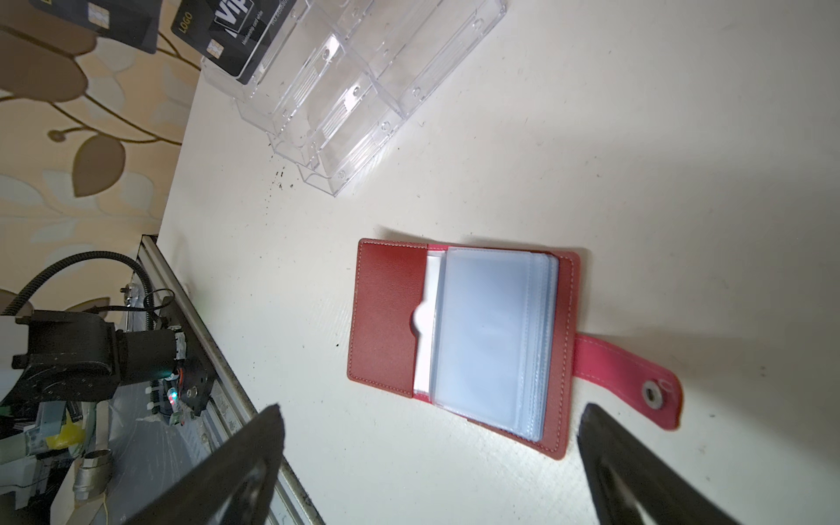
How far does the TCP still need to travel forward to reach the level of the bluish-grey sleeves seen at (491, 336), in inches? 3.0 in.
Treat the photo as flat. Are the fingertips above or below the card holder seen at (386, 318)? Below.
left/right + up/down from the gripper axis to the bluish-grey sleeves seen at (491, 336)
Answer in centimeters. Right 3.8 cm, down 3.0 cm.
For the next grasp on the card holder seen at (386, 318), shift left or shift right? Left.
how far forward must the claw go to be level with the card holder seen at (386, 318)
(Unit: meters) 0.109 m.
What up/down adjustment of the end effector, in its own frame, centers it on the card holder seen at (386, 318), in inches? Down 1.7 in.
